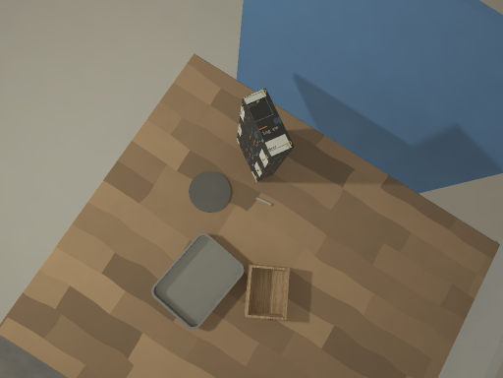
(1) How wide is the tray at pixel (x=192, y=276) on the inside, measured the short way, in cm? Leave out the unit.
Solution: 11.8
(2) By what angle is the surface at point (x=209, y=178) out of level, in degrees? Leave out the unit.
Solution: 0
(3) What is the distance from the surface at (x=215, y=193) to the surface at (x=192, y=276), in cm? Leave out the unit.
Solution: 18.7
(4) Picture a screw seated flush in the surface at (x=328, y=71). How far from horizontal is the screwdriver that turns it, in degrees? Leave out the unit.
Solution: 0
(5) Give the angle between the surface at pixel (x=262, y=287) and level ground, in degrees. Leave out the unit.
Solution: 0
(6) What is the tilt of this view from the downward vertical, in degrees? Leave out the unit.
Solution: 10
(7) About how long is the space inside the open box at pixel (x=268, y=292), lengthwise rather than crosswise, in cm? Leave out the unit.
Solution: 9.6
